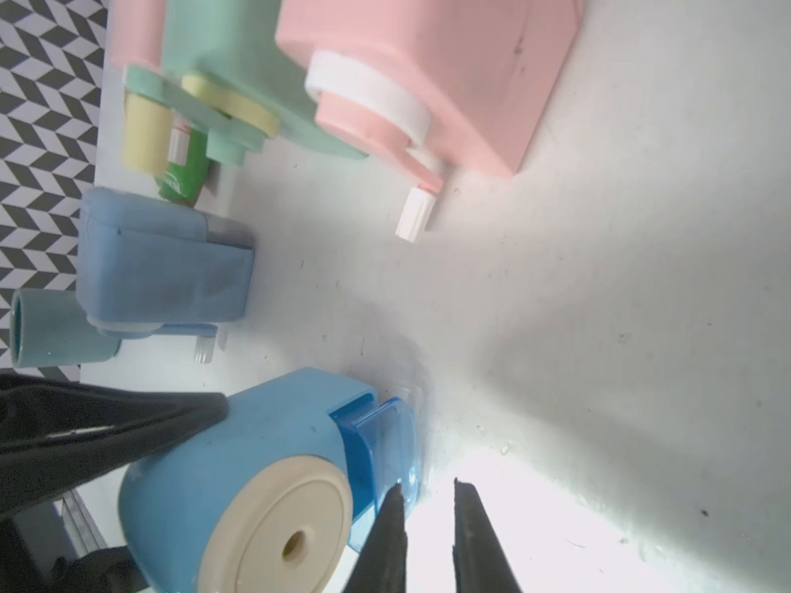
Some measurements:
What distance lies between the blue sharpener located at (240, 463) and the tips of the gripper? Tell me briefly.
The gap is 6.0 centimetres.
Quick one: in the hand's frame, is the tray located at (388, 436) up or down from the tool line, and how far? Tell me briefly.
Move the gripper 2.1 centimetres down.
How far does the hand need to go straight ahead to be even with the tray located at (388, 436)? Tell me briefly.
Roughly 3.9 centimetres ahead of the tips.
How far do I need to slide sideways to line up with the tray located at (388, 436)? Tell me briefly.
I'd say 0.9 centimetres left.
